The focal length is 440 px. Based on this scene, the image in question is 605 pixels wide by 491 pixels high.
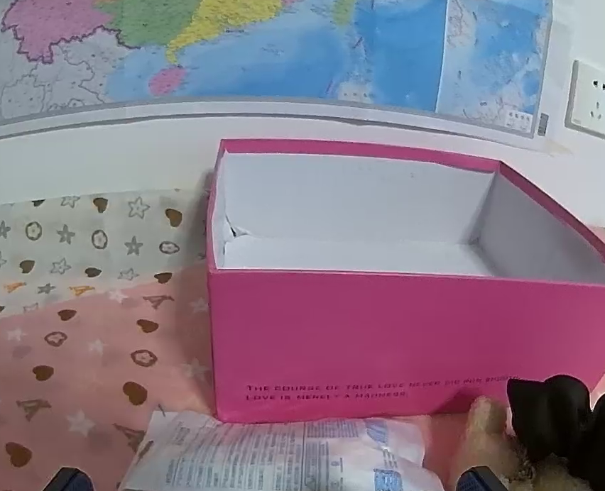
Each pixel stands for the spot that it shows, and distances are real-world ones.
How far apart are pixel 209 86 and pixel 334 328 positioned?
0.996 feet

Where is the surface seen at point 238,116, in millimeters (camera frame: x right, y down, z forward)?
(-62, -134, 430)

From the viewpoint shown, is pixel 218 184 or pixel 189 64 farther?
pixel 189 64

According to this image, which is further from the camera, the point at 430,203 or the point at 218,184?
the point at 430,203

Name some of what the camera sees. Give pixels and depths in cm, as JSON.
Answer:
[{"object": "pink box", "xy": [416, 336], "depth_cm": 22.3}, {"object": "beige plush bear", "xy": [551, 485], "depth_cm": 16.9}, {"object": "white packet", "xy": [281, 464], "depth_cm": 18.2}]

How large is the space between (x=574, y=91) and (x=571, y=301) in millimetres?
351

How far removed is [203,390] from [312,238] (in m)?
0.228

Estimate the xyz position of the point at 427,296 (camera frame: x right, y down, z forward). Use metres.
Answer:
(0.062, 0.024, 0.211)

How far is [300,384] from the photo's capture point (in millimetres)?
231

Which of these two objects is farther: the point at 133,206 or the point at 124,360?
the point at 133,206

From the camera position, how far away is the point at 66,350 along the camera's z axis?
11.24 inches

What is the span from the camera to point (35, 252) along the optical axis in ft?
1.324

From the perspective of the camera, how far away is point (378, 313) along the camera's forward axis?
0.213 m

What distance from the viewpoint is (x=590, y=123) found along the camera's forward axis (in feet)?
1.479

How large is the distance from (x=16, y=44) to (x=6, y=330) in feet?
0.996

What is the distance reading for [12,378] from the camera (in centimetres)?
25.3

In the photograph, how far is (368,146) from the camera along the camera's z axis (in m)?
0.418

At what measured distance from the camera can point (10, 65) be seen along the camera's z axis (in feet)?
1.204
